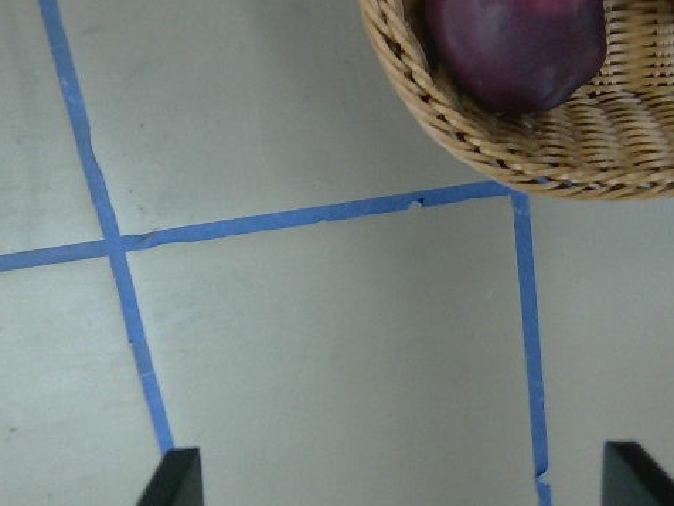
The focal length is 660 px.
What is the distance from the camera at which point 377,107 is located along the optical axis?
35.9 centimetres

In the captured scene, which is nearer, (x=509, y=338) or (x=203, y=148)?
(x=203, y=148)

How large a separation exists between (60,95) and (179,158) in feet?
0.232

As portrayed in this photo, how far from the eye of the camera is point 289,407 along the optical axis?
41.8cm

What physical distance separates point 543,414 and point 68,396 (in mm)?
297

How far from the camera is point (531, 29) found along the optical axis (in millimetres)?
274

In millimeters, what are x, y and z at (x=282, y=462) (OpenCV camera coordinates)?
(-35, 135, 431)

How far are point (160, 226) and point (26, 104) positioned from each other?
3.80 inches

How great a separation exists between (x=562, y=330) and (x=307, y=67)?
8.64 inches

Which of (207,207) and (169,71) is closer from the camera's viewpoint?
(169,71)

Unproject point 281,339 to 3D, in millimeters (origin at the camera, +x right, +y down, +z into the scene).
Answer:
(-34, 52, 403)

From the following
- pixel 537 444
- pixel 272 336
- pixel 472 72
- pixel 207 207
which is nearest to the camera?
pixel 472 72

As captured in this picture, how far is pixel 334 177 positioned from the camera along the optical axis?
0.371 m

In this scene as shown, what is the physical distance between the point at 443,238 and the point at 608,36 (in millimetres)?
139

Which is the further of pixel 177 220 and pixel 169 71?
pixel 177 220

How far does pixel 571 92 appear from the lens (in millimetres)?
294

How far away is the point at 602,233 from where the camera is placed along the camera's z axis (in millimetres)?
383

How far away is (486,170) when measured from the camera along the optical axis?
12.07 inches

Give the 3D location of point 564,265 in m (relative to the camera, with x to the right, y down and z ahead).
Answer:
(0.135, 0.008, 0.390)

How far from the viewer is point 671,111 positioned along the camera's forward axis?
333 mm

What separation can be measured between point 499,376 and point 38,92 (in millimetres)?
314

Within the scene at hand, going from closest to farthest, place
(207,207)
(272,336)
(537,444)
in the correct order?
(207,207) → (272,336) → (537,444)

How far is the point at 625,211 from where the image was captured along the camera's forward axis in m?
0.379
